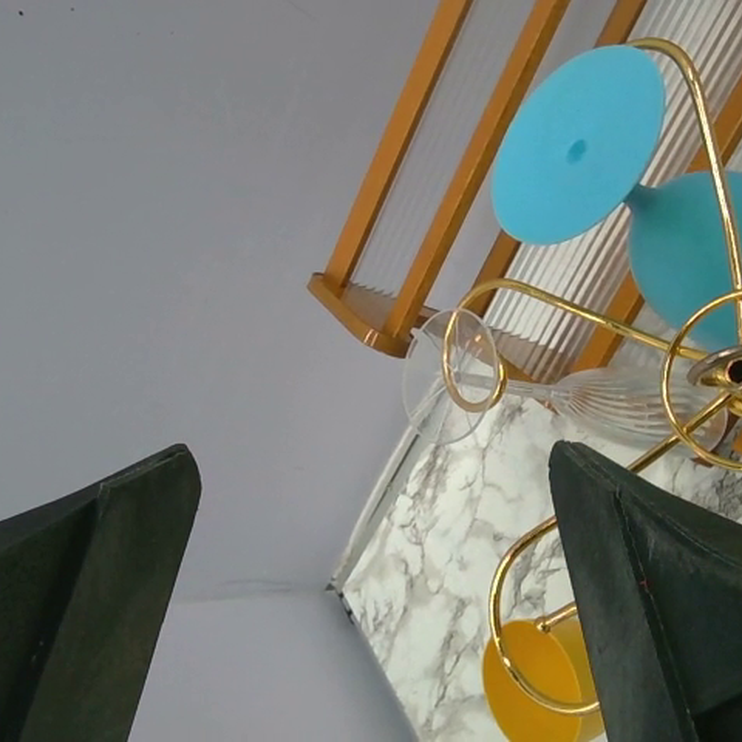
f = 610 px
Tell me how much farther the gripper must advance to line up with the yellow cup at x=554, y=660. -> It's 1.4in.
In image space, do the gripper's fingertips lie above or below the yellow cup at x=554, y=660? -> The gripper's fingertips appear above the yellow cup at x=554, y=660 in the image.
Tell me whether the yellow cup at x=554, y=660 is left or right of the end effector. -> I'd say right.
